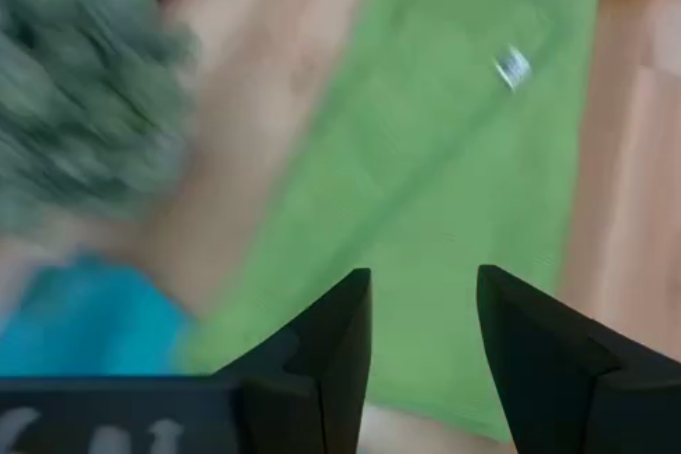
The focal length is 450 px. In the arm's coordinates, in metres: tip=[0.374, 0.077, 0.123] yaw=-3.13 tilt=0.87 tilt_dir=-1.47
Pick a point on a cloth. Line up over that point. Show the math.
Cloth: at (424, 192)
Where the gripper would land: (430, 374)
Gap right in the picture ≈ 0.002 m
Gap up in the picture ≈ 0.099 m
Picture right, in the arm's axes = (cos(yaw), sin(yaw)) = (cos(-3.13), sin(-3.13)) = (-1.000, -0.012)
Picture up, in the arm's axes = (-sin(yaw), cos(yaw)) = (0.012, -1.000)
Move = gap right · picture right + gap up · picture up = 0.002 · (-1.000, -0.012) + 0.099 · (0.012, -1.000) = (-0.001, -0.099) m
Goal = tip + move = (0.374, 0.077) + (-0.001, -0.099) = (0.373, -0.022) m
Distance to move = √((-0.001)² + (-0.099)²) = 0.099 m
Lined up before moving (within 0.02 m)? 0.099 ≥ 0.02, so no
